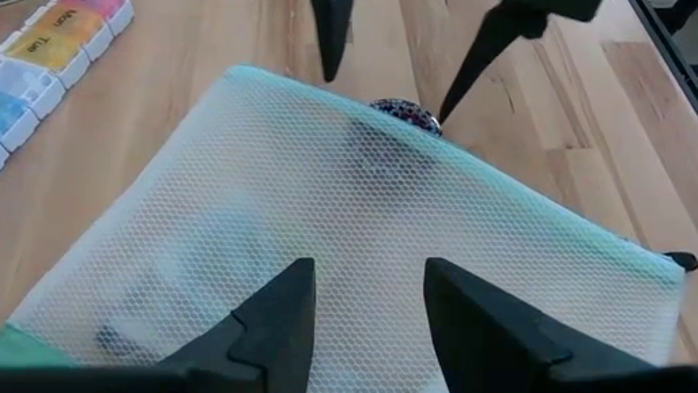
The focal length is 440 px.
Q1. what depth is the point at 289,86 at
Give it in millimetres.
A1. About 346 millimetres from the camera.

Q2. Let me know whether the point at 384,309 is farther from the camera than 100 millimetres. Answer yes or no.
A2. yes

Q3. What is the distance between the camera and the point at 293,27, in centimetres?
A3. 38.8 centimetres from the camera.

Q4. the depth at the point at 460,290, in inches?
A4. Roughly 3.3 inches.

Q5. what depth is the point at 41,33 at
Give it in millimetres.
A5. Maybe 331 millimetres.

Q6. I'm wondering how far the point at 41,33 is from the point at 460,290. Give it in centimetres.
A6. Estimated: 38.4 centimetres.

